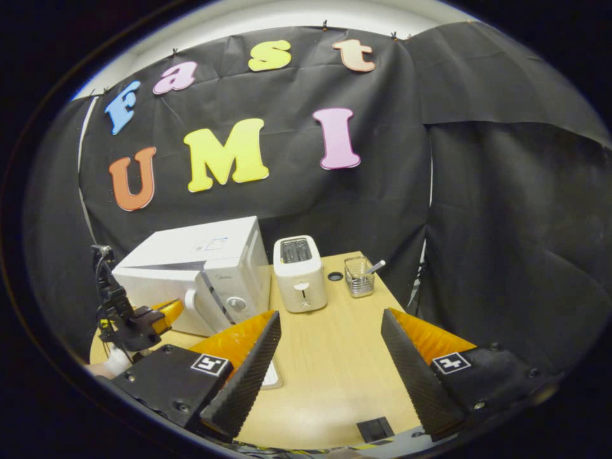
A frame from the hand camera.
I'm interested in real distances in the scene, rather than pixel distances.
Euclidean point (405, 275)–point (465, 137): 90 cm
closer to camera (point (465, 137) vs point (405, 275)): Point (465, 137)
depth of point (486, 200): 52 cm
